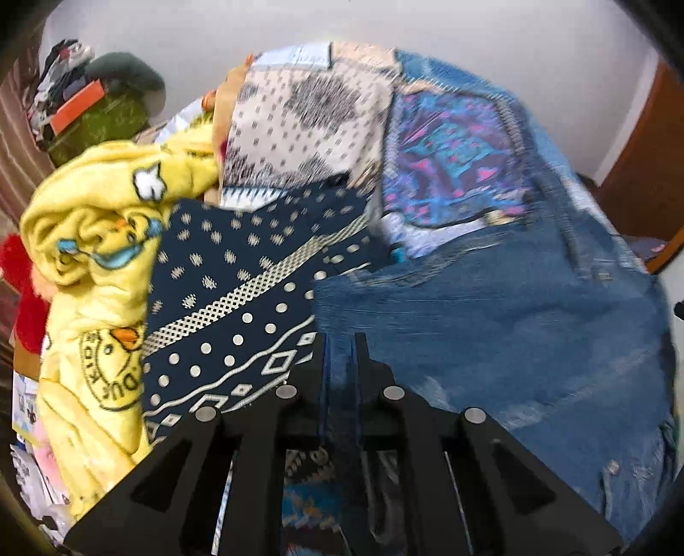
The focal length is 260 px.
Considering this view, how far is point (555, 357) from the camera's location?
128 mm

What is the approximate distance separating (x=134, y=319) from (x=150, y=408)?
3.29 inches

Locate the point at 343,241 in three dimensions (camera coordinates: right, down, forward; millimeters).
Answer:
(0, -32, 237)

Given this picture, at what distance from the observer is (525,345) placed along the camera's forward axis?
13.6 centimetres

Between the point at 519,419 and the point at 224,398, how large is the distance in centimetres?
18.9

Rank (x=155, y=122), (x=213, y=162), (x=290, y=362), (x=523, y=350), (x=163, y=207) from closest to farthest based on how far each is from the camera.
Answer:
(x=523, y=350) → (x=290, y=362) → (x=163, y=207) → (x=213, y=162) → (x=155, y=122)

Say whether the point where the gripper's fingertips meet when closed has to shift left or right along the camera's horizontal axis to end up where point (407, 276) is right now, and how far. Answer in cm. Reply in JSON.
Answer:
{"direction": "right", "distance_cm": 4.1}

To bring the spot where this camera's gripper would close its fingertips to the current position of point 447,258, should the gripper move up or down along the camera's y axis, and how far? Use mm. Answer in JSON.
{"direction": "up", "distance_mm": 47}

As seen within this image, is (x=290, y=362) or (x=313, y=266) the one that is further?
(x=313, y=266)

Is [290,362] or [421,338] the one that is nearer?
[421,338]

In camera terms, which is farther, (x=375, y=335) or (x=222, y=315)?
(x=222, y=315)

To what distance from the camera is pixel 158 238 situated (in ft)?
0.63

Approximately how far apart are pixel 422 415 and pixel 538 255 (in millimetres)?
175

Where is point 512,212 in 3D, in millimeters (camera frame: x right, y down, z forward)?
(176, -67, 227)

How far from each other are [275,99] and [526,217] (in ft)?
1.06

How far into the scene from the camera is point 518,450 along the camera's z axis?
4.5 cm

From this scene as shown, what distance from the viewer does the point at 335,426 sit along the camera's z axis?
0.365 feet

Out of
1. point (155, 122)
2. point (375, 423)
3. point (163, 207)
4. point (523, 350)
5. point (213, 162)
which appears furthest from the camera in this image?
point (155, 122)

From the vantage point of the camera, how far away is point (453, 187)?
0.28 m

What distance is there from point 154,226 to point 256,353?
0.15 m

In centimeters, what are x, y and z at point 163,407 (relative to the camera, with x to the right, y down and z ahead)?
(-12.4, 9.0, 13.3)

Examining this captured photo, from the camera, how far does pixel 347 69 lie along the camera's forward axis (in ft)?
1.03

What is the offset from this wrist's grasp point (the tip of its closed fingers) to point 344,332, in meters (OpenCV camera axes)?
(0.001, -0.004, 0.010)

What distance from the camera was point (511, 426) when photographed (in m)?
0.11

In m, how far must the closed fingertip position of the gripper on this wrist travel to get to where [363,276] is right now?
0.05

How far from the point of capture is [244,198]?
285 millimetres
